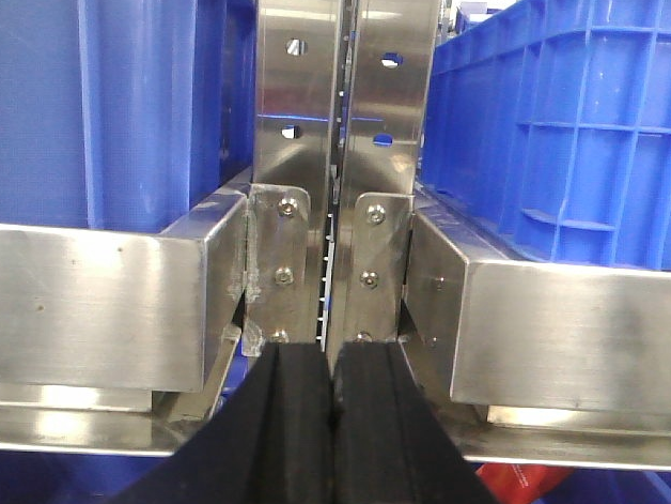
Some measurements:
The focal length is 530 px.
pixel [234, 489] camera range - 69 millimeters
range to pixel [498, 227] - 364 millimeters
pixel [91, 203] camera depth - 249 millimeters
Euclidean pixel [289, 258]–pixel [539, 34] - 204 millimeters
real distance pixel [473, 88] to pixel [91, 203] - 341 millimeters
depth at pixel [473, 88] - 462 millimeters
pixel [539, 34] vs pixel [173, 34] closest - pixel [173, 34]
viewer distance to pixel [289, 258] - 348 millimeters
